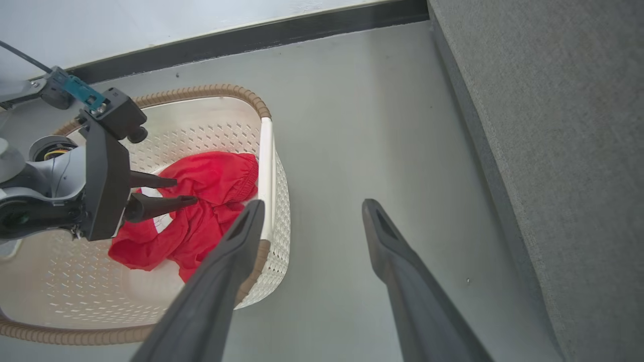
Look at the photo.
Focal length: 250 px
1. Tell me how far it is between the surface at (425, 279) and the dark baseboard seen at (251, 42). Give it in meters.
roughly 0.57 m
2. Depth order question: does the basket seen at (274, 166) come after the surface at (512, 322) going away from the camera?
No.
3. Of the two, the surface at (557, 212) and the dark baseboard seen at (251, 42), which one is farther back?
The farther one is the dark baseboard seen at (251, 42).
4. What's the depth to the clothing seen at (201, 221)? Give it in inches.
Close to 13 in.
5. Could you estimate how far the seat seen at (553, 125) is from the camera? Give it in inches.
Close to 6 in.
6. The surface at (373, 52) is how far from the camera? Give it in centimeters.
It's 45 cm away.
